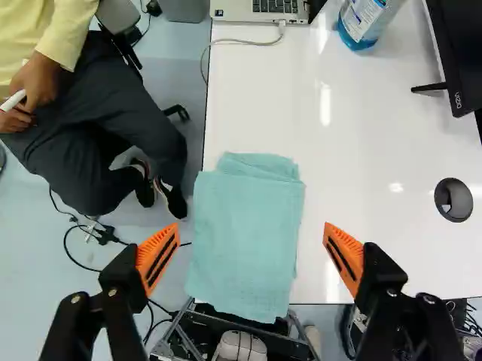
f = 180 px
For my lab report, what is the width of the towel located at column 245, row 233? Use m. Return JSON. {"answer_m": 0.18}
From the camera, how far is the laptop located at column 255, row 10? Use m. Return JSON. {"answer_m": 0.39}
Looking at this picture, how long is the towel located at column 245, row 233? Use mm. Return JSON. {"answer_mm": 281}
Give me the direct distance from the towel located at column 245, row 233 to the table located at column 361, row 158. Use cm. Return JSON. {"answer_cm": 27}
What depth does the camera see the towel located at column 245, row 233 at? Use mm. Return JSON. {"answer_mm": 313}
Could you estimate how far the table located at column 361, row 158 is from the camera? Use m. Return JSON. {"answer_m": 0.36}
